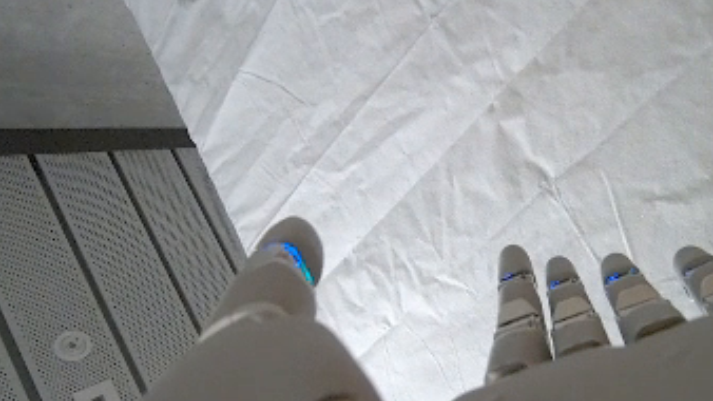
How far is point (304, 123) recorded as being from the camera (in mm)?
720

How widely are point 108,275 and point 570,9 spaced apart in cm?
139.3

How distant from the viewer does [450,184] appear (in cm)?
56.9

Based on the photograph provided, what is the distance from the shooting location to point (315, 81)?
27.49 inches

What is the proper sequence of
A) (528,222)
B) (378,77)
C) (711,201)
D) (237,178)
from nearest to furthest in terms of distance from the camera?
(711,201)
(528,222)
(378,77)
(237,178)

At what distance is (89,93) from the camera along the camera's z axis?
5.089 feet

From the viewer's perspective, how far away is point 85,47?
4.592ft

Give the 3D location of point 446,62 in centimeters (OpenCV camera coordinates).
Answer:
(11.0, -15.1, 55.8)

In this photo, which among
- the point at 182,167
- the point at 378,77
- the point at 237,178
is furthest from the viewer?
the point at 182,167

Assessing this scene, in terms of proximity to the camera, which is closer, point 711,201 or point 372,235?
point 711,201

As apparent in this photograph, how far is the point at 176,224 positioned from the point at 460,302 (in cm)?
131.8

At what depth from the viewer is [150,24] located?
0.956 meters

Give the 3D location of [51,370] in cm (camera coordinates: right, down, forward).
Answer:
(-69.3, 37.4, 126.5)

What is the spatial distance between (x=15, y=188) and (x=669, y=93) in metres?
1.570

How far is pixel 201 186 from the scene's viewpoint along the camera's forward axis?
1.839 meters

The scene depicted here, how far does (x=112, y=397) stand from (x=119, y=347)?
12.4 centimetres

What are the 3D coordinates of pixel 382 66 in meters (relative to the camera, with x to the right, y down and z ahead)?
(0.039, -0.157, 0.618)

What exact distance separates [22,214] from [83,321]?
0.304 m

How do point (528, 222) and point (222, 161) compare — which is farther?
point (222, 161)

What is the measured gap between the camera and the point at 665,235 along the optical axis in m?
0.409

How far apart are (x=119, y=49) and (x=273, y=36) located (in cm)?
88.5

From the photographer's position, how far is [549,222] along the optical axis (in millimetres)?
487
